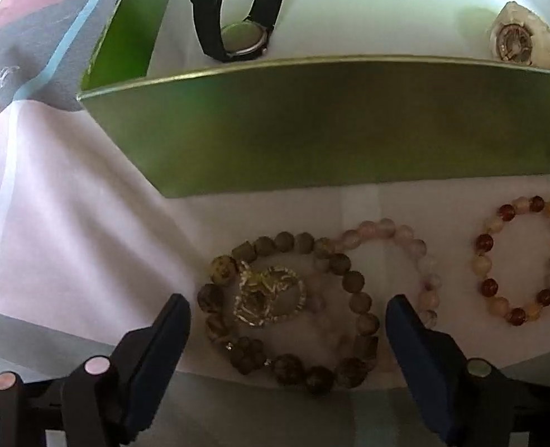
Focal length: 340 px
**Question:** distance from camera to the green box at 397,122?
A: 0.053 m B: 0.099 m
**Answer:** B

**Question:** How distant is the green box at 397,122 from the surface at 515,185?
A: 0.166 m B: 0.085 m
**Answer:** B

**Question:** Tell me how much more distant the black watch at 241,6 is than the white watch at 524,36.
A: 0.014 m B: 0.007 m C: 0.062 m D: 0.029 m
**Answer:** C

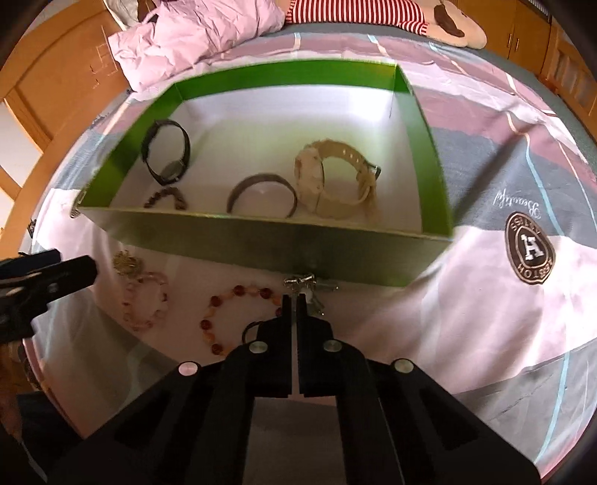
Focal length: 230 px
**Question:** distance from camera to the green box at 261,238?
A: 0.196 m B: 0.039 m C: 0.067 m D: 0.115 m
**Answer:** D

**Question:** How distant is the black watch at 168,153 from the gold brooch at 128,263?
A: 0.291 m B: 0.151 m C: 0.079 m D: 0.558 m
**Answer:** B

**Question:** Tell me how much more distant the black watch at 168,153 is than the cream watch at 335,183.
A: 0.055 m B: 0.113 m C: 0.026 m
**Answer:** A

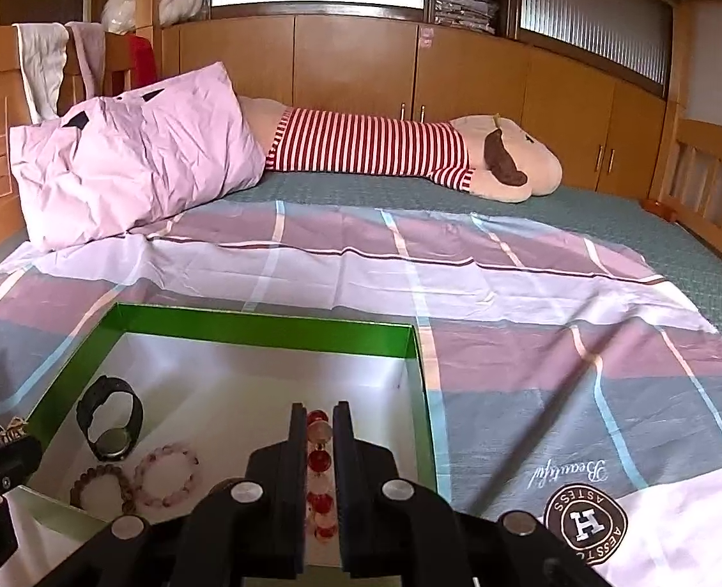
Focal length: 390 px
**Question:** distance from camera to the surface at 402,279?
A: 1.694 m B: 0.542 m C: 0.958 m D: 0.306 m
**Answer:** B

**Question:** How distant is the surface at 581,462 from the surface at 354,218?
A: 0.380 m B: 0.260 m C: 0.555 m D: 0.812 m
**Answer:** C

**Question:** Tell me how much more distant the surface at 354,218 is than the surface at 619,470.
A: 0.438 m B: 0.207 m
**Answer:** A

